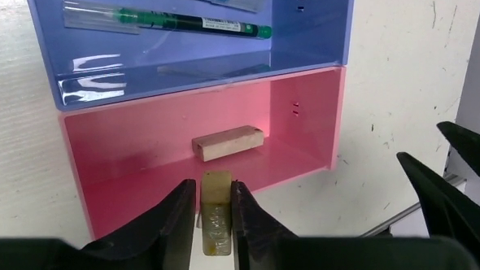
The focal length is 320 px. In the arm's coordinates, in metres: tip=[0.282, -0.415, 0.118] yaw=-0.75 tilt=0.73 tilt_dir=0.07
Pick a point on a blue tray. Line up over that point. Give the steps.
Blue tray: at (95, 67)
Going straight down, the gripper lands at: (212, 187)
Gap right in the image ≈ -0.029 m
Gap up in the image ≈ 0.047 m
Image right, in the arm's axes = (cos(yaw), sin(yaw)) = (cos(-0.75), sin(-0.75)) = (0.732, -0.682)
Image up, in the arm's axes = (-sin(yaw), cos(yaw)) = (0.682, 0.732)
Move = gap right × image right + gap up × image up = -0.029 × (0.732, -0.682) + 0.047 × (0.682, 0.732) = (0.011, 0.054) m
New position = tip + move = (0.282, -0.415) + (0.011, 0.054) = (0.293, -0.361) m
Length of the move = √(0.011² + 0.054²) = 0.055 m
Lined up to begin with (within 0.02 m)? 0.055 ≥ 0.02, so no
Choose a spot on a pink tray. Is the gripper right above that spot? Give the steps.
Pink tray: at (129, 148)
Going straight down, the gripper lands at: (212, 187)
Gap right in the image ≈ -0.013 m
Gap up in the image ≈ -0.009 m (as if seen from straight overhead; perspective puts the point's pixel above the landing spot)
Image right, in the arm's axes = (cos(yaw), sin(yaw)) = (cos(-0.75), sin(-0.75)) = (0.732, -0.682)
Image up, in the arm's axes = (-sin(yaw), cos(yaw)) = (0.682, 0.732)
Move = gap right × image right + gap up × image up = -0.013 × (0.732, -0.682) + (-0.009) × (0.682, 0.732) = (-0.016, 0.002) m
New position = tip + move = (0.282, -0.415) + (-0.016, 0.002) = (0.266, -0.413) m
Length of the move = √((-0.016)² + 0.002²) = 0.016 m
Lined up (within 0.02 m)? 0.016 < 0.02, so yes
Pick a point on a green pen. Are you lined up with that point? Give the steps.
Green pen: at (80, 14)
Going straight down, the gripper lands at: (212, 187)
Gap right in the image ≈ -0.033 m
Gap up in the image ≈ 0.078 m
Image right, in the arm's axes = (cos(yaw), sin(yaw)) = (cos(-0.75), sin(-0.75)) = (0.732, -0.682)
Image up, in the arm's axes = (-sin(yaw), cos(yaw)) = (0.682, 0.732)
Move = gap right × image right + gap up × image up = -0.033 × (0.732, -0.682) + 0.078 × (0.682, 0.732) = (0.029, 0.080) m
New position = tip + move = (0.282, -0.415) + (0.029, 0.080) = (0.311, -0.335) m
Length of the move = √(0.029² + 0.080²) = 0.085 m
Lined up (within 0.02 m)? 0.085 ≥ 0.02, so no
